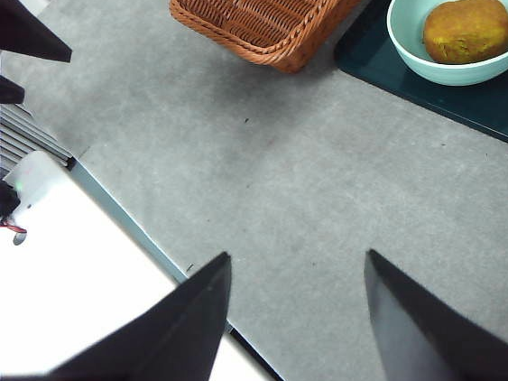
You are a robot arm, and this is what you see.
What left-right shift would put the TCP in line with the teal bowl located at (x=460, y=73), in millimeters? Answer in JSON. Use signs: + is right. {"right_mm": 126}
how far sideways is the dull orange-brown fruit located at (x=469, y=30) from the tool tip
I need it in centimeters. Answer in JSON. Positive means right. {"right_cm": 13.9}
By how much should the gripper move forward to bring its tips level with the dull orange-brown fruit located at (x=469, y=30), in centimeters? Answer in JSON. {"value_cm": 24.1}
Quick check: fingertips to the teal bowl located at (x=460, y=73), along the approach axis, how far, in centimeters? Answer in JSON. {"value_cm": 21.4}
